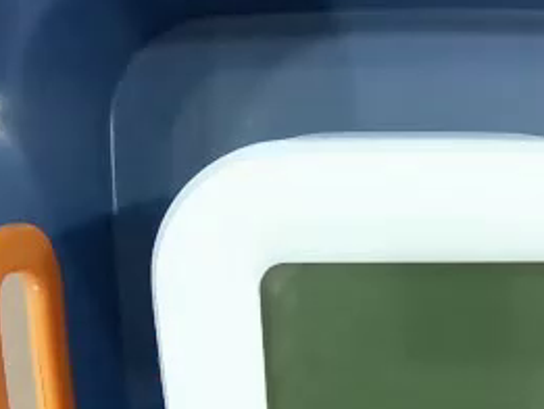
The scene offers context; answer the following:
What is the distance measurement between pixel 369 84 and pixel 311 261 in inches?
4.50

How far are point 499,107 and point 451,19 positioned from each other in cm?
2.7

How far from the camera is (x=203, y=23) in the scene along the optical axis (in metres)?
0.199

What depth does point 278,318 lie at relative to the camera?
92mm

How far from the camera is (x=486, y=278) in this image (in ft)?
0.286

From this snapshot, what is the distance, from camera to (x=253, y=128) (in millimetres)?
199

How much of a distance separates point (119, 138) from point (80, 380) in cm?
6.7

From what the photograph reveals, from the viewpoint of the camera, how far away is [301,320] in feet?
0.300

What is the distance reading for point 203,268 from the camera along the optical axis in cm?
9.2

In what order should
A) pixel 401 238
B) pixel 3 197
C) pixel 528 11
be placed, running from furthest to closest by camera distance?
pixel 528 11 → pixel 3 197 → pixel 401 238

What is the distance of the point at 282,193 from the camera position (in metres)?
0.090

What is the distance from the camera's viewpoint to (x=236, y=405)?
0.307 ft

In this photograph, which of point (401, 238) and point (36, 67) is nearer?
point (401, 238)

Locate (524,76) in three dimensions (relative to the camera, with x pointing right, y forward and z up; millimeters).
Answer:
(66, 192, 35)

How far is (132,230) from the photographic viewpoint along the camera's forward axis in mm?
200

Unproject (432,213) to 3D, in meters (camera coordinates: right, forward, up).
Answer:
(0.019, 0.087, -0.001)

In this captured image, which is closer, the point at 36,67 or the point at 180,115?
the point at 36,67

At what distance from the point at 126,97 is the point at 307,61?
1.93 inches

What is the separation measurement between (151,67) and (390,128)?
0.215 ft

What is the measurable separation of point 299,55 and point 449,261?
0.393 feet

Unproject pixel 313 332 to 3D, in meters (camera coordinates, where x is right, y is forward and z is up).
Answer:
(0.005, 0.091, -0.016)

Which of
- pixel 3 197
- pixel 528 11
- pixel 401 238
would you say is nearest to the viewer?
pixel 401 238

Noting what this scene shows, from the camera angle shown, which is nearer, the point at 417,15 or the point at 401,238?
the point at 401,238
